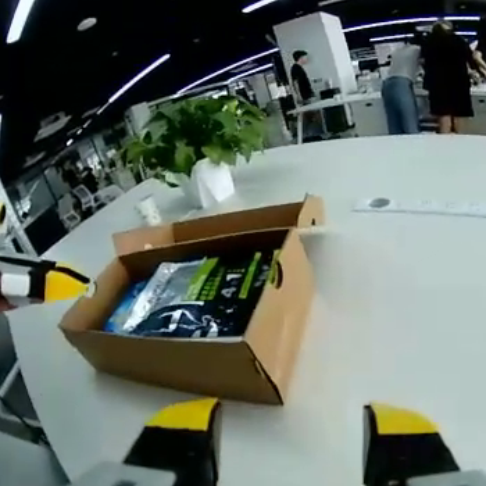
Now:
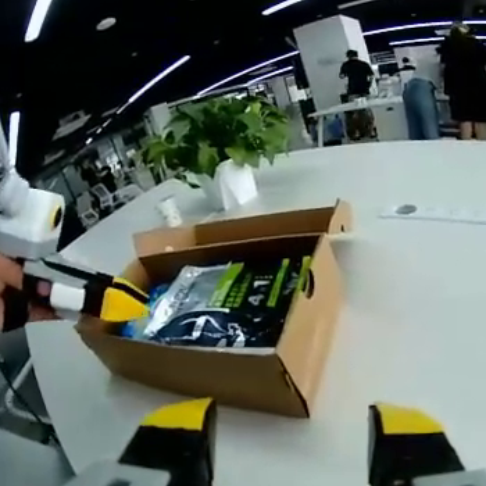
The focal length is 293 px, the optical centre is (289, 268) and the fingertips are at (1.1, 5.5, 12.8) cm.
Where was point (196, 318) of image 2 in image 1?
[172, 312]
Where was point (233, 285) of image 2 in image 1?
[208, 279]
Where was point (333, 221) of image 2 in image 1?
[302, 215]
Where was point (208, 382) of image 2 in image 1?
[184, 372]
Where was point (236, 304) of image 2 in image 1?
[210, 297]
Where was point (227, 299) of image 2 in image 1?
[201, 292]
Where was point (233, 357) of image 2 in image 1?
[205, 346]
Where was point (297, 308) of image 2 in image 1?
[265, 298]
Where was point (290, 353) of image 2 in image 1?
[259, 341]
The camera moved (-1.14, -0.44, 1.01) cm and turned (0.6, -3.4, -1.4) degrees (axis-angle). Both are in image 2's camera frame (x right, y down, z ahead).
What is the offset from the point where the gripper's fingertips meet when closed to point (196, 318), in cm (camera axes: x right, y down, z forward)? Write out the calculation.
Match in image 1: (172, 312)
Lens distortion: small
With the camera's turn undone = (172, 312) rotated by (-0.6, 3.4, 1.4) degrees = (191, 312)
Parallax in y = 312 − 318 = -6 px, too small to triangulate
Depth ≈ 26.3 cm
Right of the camera ≈ -8.8 cm
Down from the camera ≈ 4.7 cm
Offset = (right, down, depth) − fingertips = (-8.8, 4.7, 26.3) − (1.1, 5.5, 12.8) = (-9.9, -0.8, 13.5) cm
Is that point where the fingertips would close? no
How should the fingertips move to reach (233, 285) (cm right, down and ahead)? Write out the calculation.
Match in image 1: (208, 279)
Lens distortion: small
With the camera's turn undone = (208, 279) rotated by (-0.6, 3.4, 1.4) degrees = (226, 280)
Parallax in x = 226 − 233 = -7 px, too small to triangulate
Depth ≈ 29.1 cm
Right of the camera = (x − centre x) × depth ÷ focal length = (233 − 289) × 29.1 ÷ 293 = -5.6 cm
Down from the camera = (y − centre y) × depth ÷ focal length = (285 − 268) × 29.1 ÷ 293 = 1.7 cm
Offset = (right, down, depth) − fingertips = (-5.6, 1.7, 29.1) − (1.1, 5.5, 12.8) = (-6.7, -3.8, 16.3) cm
Is that point where the fingertips would close? no
